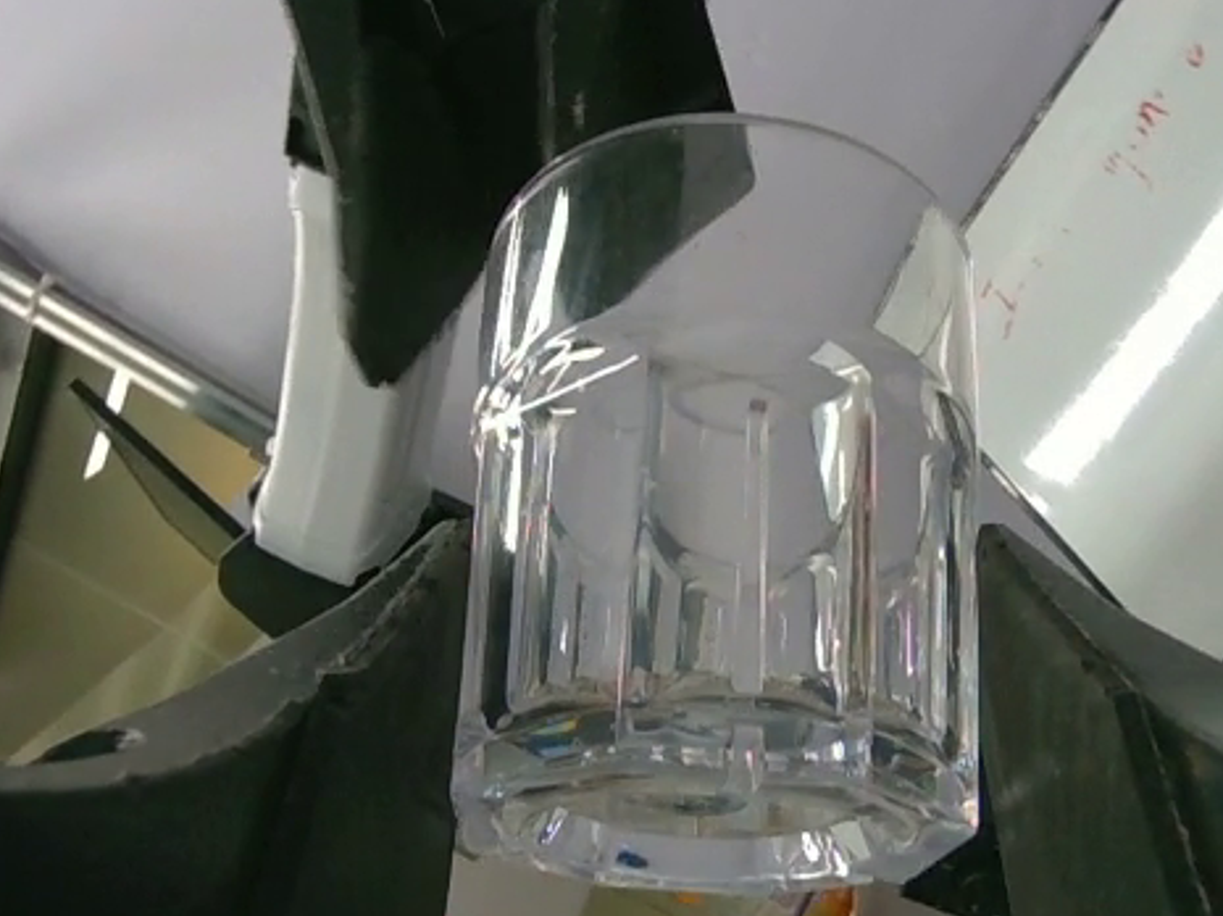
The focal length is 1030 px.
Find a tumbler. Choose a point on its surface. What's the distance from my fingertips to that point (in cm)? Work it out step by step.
Where the fingertips would meet: pixel (734, 543), depth ≈ 14.9 cm
Tumbler: pixel (724, 504), depth ≈ 11.8 cm
Forward = object depth - fingertip depth = 11.8 - 14.9 = -3.1 cm
Right of the fingertips ≈ -0.1 cm
Down from the fingertips ≈ -0.9 cm
Distance = sqrt(forward^2 + right^2 + down^2) = sqrt((-3.1)^2 + (-0.1)^2 + (-0.9)^2) = 3.2 cm
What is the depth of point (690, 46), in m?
0.230
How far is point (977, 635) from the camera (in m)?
0.130
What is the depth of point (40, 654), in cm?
331.8
